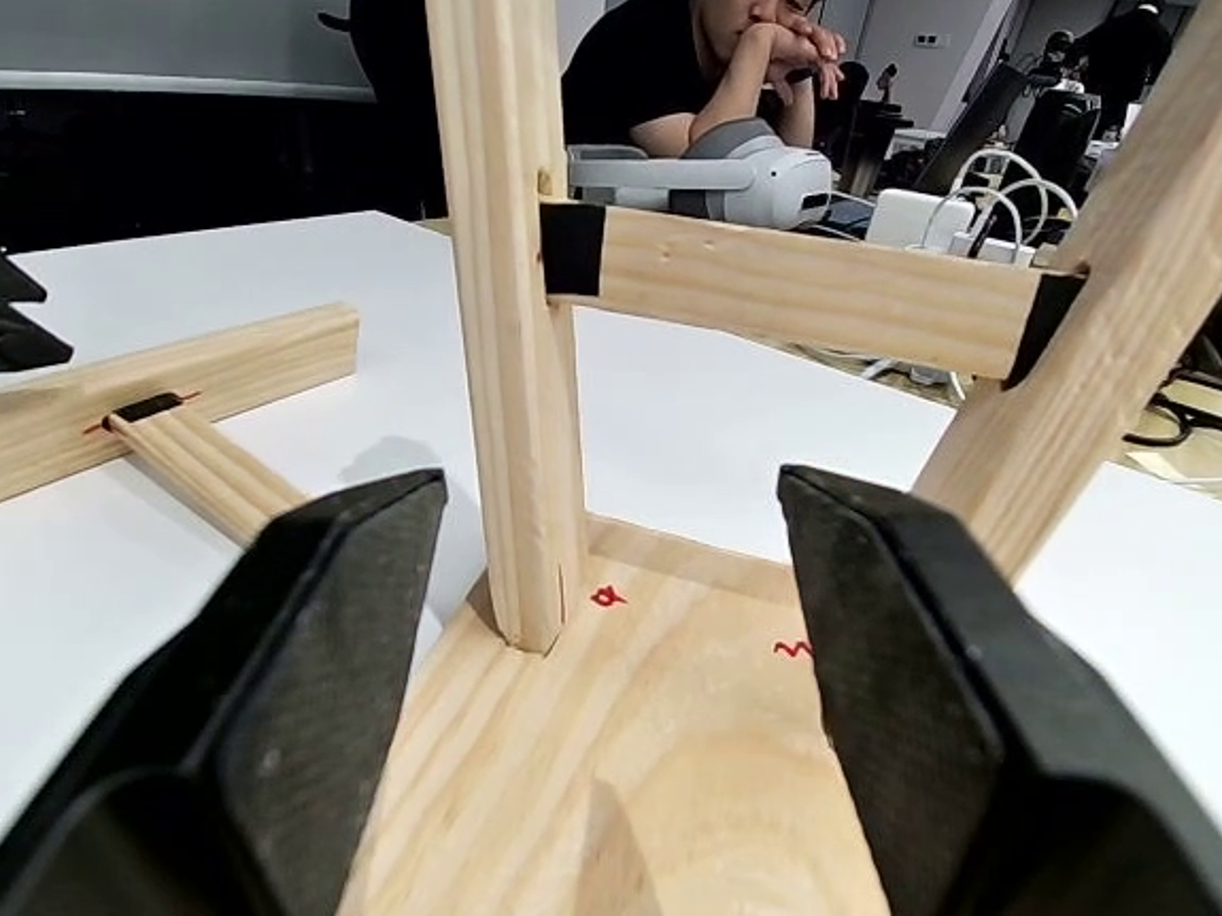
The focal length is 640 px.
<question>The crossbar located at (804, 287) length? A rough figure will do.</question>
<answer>0.11 meters</answer>
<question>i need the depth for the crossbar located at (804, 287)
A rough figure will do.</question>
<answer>0.15 meters</answer>
